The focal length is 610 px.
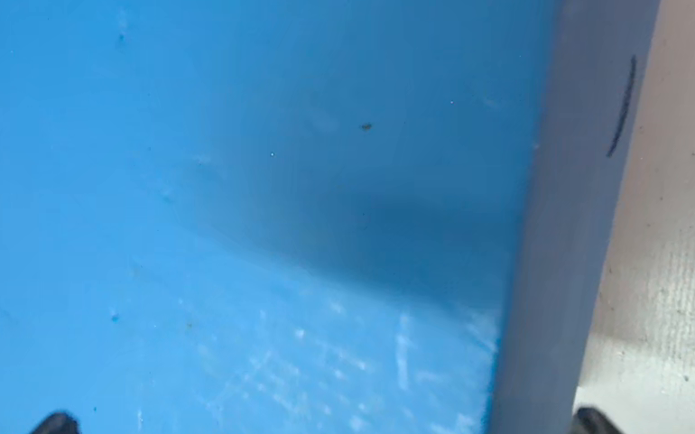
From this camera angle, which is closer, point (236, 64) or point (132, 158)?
point (236, 64)

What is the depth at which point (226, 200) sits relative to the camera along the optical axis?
12.9 cm

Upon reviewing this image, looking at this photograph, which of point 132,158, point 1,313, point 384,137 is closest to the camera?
point 384,137

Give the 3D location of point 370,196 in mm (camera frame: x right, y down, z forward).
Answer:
(4, -4, 110)

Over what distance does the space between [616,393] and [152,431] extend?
0.257m

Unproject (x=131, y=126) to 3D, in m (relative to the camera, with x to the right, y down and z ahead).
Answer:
(-0.051, -0.020, 0.140)

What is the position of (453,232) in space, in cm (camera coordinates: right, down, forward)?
(1.7, 0.1, 10.3)

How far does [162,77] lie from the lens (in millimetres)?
130

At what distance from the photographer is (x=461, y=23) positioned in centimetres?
9.2

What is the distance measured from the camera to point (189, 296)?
144 millimetres

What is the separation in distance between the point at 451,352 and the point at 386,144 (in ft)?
0.113

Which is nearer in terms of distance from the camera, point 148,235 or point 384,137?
point 384,137

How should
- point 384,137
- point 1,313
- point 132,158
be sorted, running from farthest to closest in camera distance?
point 1,313, point 132,158, point 384,137

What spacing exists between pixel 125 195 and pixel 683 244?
0.259 m

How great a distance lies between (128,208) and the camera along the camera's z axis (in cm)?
14.8

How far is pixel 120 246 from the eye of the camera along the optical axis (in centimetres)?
15.4

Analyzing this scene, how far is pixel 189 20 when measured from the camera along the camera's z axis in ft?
0.397

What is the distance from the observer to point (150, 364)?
0.160 m

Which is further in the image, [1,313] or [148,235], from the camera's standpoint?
[1,313]

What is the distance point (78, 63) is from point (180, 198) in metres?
0.043

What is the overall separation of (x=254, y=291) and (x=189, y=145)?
3.2 centimetres

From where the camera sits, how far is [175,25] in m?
0.124
